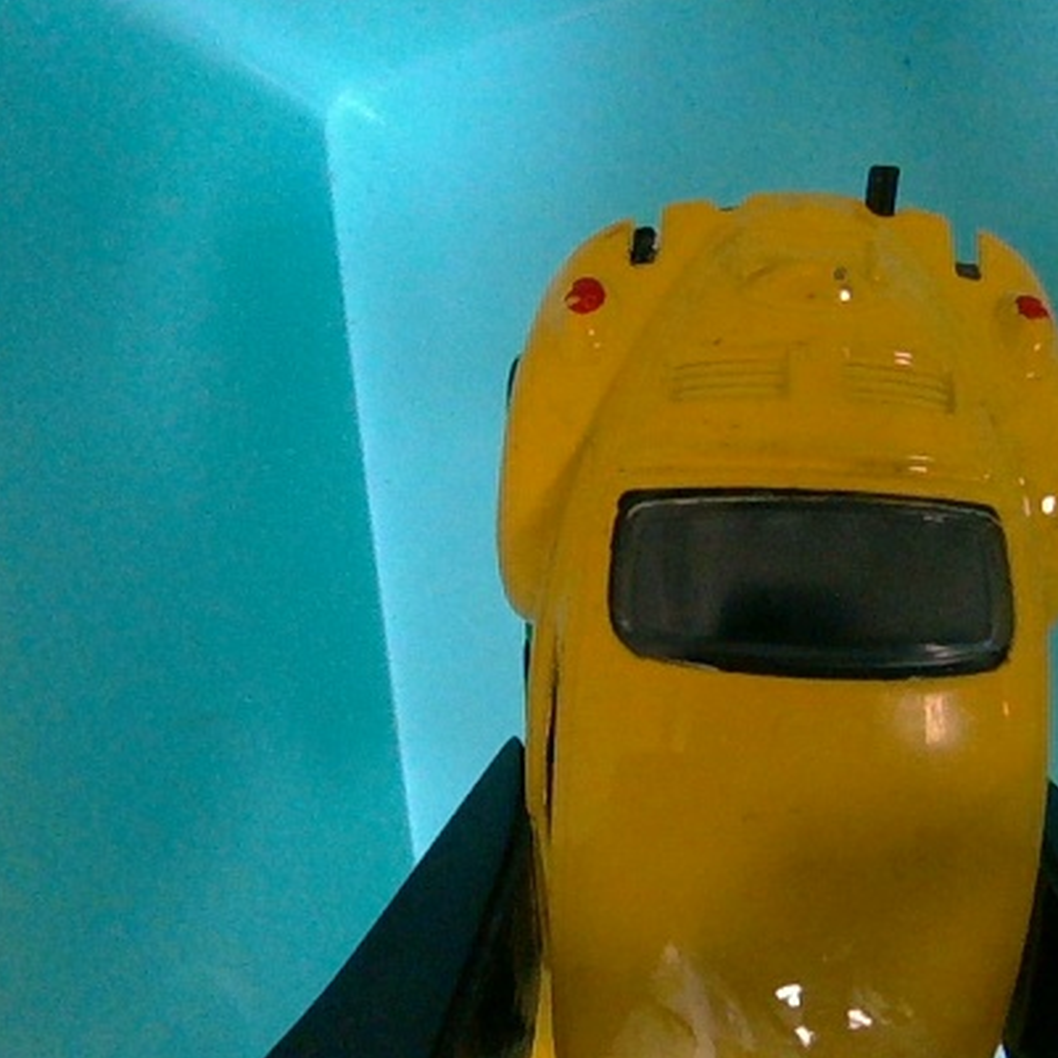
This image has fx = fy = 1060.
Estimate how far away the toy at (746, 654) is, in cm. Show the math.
True size ≈ 3.5 cm
Edges: (529, 654), (1046, 654)
Apparent size = 1046 - 529 = 517 px
Depth = focal length · true size / apparent size = 1060 · 3.5 / 517 = 7.2 cm
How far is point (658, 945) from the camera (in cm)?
6.9
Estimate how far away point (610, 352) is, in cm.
7.5
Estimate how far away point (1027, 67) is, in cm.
17.5
